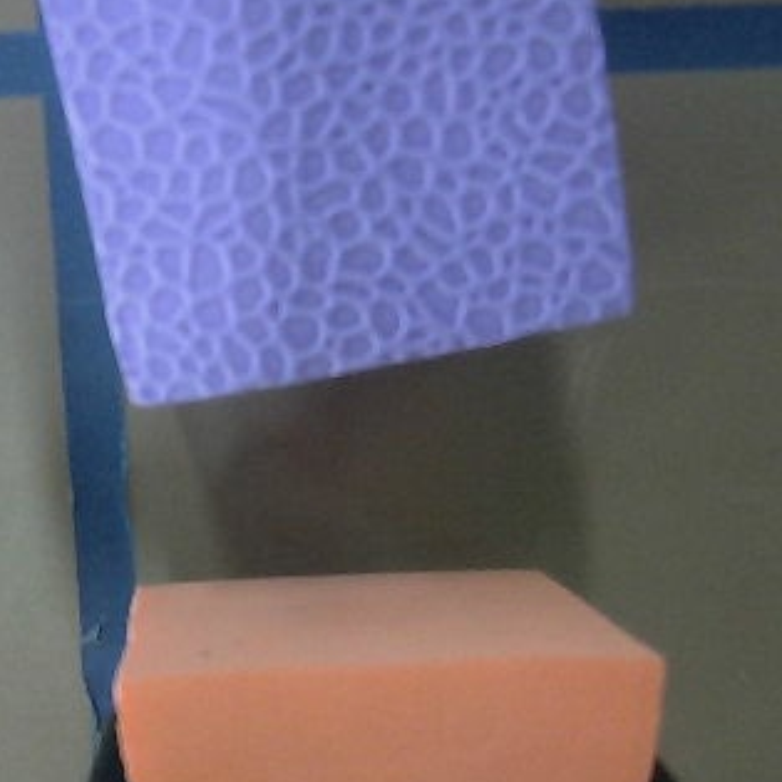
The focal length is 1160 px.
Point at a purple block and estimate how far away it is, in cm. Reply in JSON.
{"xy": [336, 100], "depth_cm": 12.5}
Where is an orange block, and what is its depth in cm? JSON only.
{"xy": [386, 770], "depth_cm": 13.1}
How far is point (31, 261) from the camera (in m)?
0.190
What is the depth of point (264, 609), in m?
0.157
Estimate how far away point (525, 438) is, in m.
0.198
